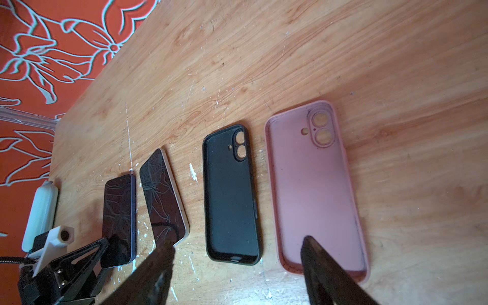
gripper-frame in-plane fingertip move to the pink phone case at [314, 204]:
right 72 mm and down 31 mm
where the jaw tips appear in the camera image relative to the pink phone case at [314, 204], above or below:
below
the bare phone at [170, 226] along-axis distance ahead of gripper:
115 mm
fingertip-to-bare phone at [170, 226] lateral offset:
left 103 mm
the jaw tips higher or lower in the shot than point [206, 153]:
lower
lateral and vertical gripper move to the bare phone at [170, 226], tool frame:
left 103 mm and down 120 mm
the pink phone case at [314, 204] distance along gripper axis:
63 mm
